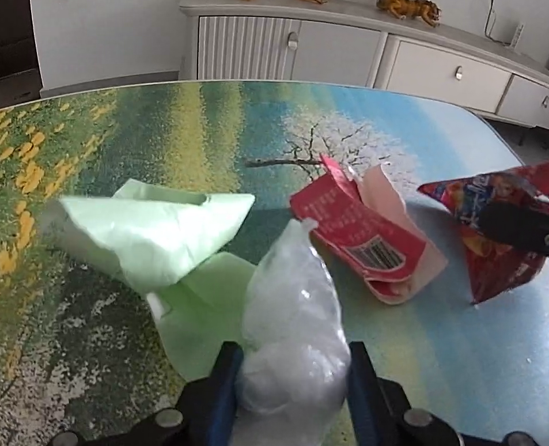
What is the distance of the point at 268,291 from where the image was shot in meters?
0.109

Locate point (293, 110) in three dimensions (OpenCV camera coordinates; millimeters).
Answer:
(14, -89, 268)

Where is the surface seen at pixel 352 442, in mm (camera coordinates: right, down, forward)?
(28, 78, 107)

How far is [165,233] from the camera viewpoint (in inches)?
4.60

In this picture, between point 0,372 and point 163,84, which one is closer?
point 0,372

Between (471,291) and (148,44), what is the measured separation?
1313 mm

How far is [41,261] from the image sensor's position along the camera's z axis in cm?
15.0

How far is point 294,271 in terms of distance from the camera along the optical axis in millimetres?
112

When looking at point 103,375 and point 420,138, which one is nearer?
point 103,375

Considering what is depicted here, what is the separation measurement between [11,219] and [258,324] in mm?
168

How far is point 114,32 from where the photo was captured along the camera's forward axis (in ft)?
3.470

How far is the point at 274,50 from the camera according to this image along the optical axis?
38.29 inches

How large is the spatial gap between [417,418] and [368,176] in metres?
0.119

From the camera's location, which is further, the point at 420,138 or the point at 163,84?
the point at 163,84

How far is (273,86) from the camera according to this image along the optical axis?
299 millimetres

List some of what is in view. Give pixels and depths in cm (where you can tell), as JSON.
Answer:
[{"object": "torn pink-red carton", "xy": [357, 234], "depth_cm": 15.5}, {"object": "crumpled clear plastic bag", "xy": [294, 309]}, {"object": "light green crumpled sheet", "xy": [150, 234], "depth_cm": 11.2}]

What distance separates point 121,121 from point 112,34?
1135 mm

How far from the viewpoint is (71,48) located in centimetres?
105.7
